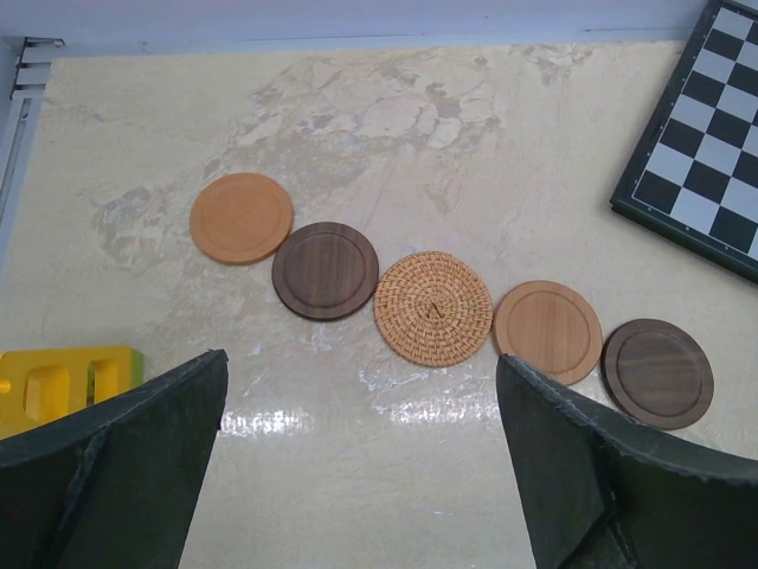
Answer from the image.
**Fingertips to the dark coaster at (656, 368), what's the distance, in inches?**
I estimate 12.5 in.

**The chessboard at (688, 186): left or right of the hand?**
Should be right.

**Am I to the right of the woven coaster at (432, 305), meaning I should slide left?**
no

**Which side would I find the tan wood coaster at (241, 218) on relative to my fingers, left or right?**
left

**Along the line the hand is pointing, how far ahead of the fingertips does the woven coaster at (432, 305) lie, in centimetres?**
16.3 cm.

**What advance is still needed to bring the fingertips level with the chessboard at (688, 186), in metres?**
0.262 m forward.

